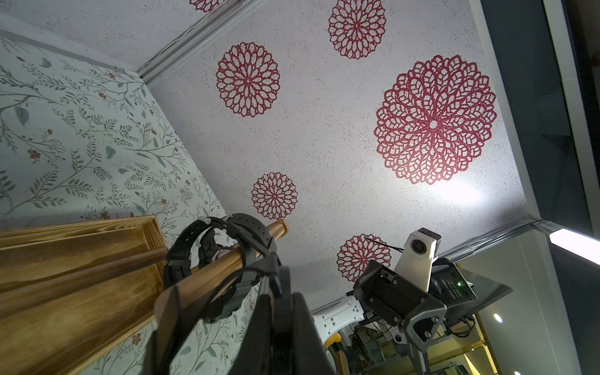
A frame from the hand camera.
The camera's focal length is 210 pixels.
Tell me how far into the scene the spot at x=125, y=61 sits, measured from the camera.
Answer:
About 525 millimeters from the camera.
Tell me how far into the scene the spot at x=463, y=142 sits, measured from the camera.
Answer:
About 688 millimeters from the camera.
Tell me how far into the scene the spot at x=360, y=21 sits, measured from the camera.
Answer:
About 620 millimeters from the camera.
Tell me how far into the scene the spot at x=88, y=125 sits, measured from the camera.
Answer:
About 383 millimeters from the camera.
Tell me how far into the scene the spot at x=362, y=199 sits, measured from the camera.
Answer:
About 757 millimeters from the camera.
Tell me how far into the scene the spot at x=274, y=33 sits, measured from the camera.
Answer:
About 640 millimeters from the camera.
